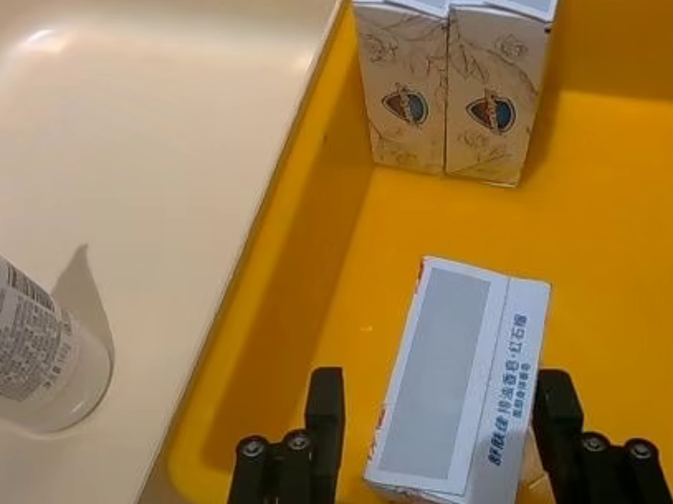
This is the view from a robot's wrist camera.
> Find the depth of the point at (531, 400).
15.6 centimeters
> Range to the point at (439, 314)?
16.4 centimeters
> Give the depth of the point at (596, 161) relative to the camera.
29.4 centimeters
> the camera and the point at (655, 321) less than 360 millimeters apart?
Yes
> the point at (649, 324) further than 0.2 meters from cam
Yes
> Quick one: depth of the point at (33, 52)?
40.4 centimeters
